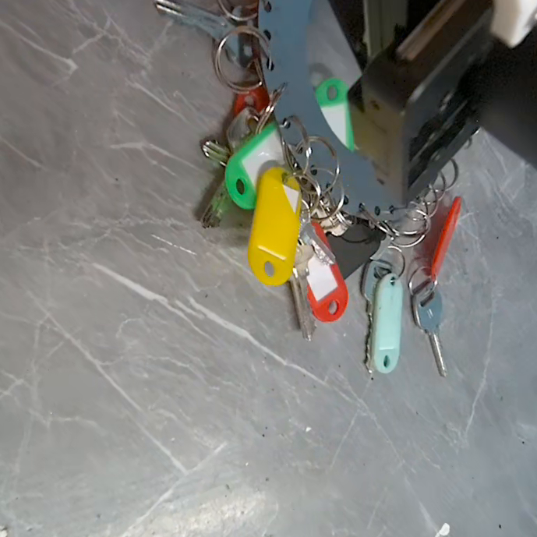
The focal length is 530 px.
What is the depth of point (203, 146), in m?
0.215
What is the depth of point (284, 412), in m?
0.242
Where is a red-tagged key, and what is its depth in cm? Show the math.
Position in the image: (452, 220)
Edges: (431, 275), (460, 197)
Span in pixels = sqrt((460 - 431)^2 + (275 - 197)^2) = 83 px
Physical span ≈ 4.6 cm
Depth = focal length * physical span / span in pixels = 530 * 4.6 / 83 = 29.4 cm
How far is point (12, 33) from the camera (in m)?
0.175
